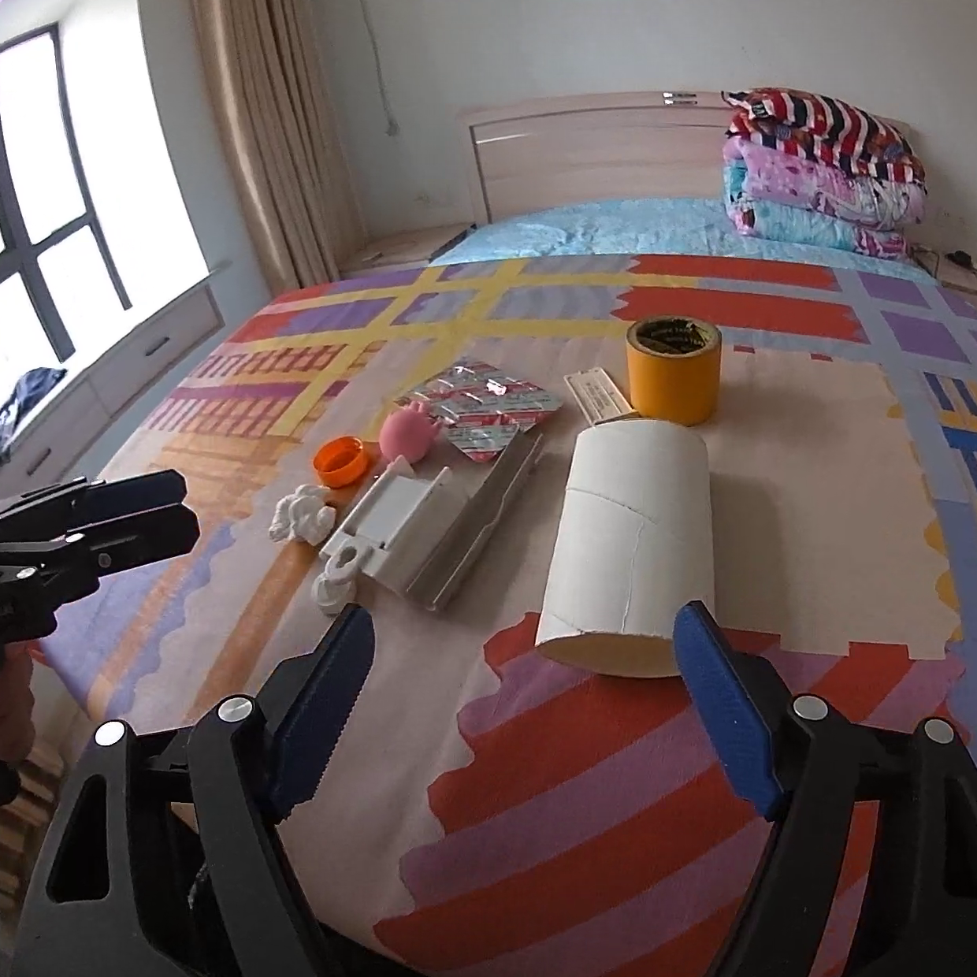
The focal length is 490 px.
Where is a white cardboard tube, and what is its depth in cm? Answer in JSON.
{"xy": [632, 555], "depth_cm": 14.9}
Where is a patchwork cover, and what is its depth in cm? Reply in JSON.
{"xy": [522, 825], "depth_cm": 12.3}
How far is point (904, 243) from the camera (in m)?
1.041
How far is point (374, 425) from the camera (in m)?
0.280
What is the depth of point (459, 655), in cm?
16.9
